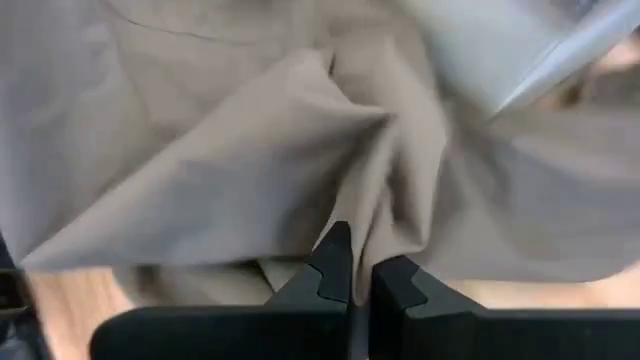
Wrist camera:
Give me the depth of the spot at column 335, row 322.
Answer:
3.5 centimetres
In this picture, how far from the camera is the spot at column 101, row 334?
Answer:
3.5 centimetres
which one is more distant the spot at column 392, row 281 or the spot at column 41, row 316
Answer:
the spot at column 41, row 316
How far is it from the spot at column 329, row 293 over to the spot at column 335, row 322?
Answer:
2.7 centimetres
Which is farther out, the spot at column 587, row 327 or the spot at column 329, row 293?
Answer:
the spot at column 329, row 293
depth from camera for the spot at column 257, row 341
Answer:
3.5 centimetres
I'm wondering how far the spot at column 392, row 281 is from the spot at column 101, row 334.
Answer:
5.1 centimetres
